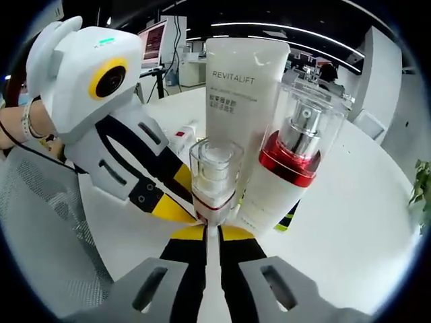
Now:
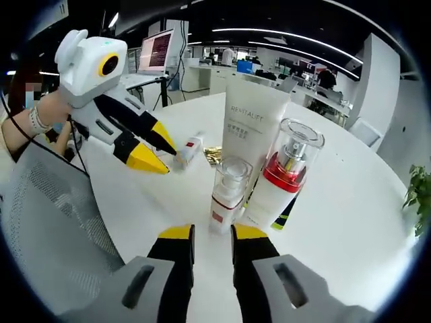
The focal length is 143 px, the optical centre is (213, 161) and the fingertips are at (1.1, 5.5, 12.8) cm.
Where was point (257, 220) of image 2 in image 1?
[253, 222]
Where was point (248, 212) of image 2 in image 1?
[243, 212]
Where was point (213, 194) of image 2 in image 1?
[193, 189]
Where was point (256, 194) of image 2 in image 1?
[252, 189]
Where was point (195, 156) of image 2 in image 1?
[185, 146]
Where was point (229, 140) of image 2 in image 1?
[212, 117]
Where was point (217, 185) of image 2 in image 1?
[197, 177]
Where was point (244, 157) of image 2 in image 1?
[232, 136]
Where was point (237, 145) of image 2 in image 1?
[222, 122]
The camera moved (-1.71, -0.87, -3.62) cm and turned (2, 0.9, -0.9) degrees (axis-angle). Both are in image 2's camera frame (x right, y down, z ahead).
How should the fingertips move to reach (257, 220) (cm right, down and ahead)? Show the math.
Same point in image 1: (253, 222)
Lens distortion: small
Without the rotation = (253, 222) rotated by (-2, -0.9, 0.9) degrees = (250, 228)
Parallax in y = 228 - 220 = 8 px, too small to triangulate
Depth ≈ 14.9 cm
Right of the camera ≈ 5.1 cm
Down from the camera ≈ 6.8 cm
From the fingertips = (right, down, depth) - fingertips = (5.1, 6.8, 14.9) - (1.1, 5.5, 12.8) = (4.0, 1.3, 2.1) cm
If I closed now, would that point be between the fingertips? no
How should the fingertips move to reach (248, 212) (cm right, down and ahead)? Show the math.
Same point in image 1: (243, 212)
Lens distortion: small
Without the rotation = (243, 212) rotated by (-2, -0.9, 0.9) degrees = (240, 218)
Parallax in x = 240 - 248 = -8 px, too small to triangulate
Depth ≈ 15.6 cm
Right of the camera ≈ 4.2 cm
Down from the camera ≈ 5.9 cm
From the fingertips = (right, down, depth) - fingertips = (4.2, 5.9, 15.6) - (1.1, 5.5, 12.8) = (3.1, 0.4, 2.8) cm
If I closed now, would that point be between the fingertips? no
